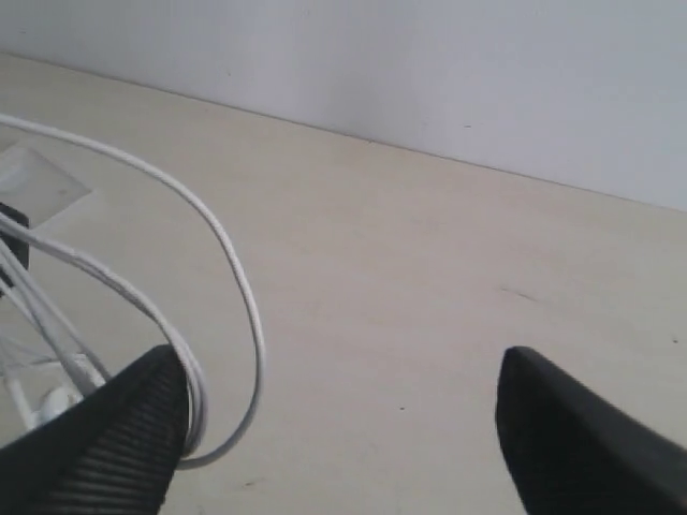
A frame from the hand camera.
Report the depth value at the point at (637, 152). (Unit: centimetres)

Maybe 47.9 centimetres.

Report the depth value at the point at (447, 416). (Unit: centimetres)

Maybe 38.3 centimetres.

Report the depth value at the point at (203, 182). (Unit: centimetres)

Maybe 52.9 centimetres.

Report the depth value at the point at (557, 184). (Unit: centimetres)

Maybe 53.8 centimetres.

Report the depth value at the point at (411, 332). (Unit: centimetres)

Maybe 42.6 centimetres.

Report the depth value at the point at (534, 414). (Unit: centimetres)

Maybe 10.0 centimetres.

